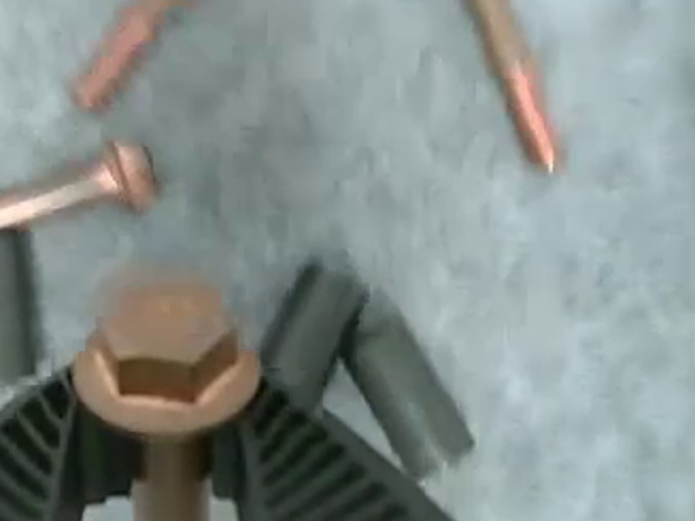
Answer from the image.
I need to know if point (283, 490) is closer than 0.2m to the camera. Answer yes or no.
yes
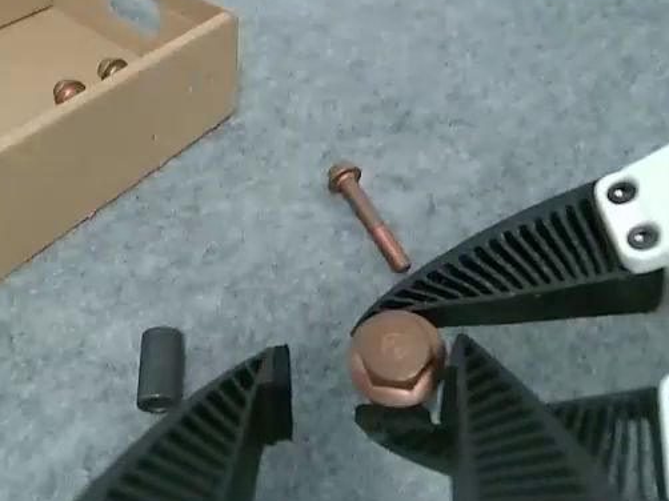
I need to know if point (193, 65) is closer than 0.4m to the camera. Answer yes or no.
yes
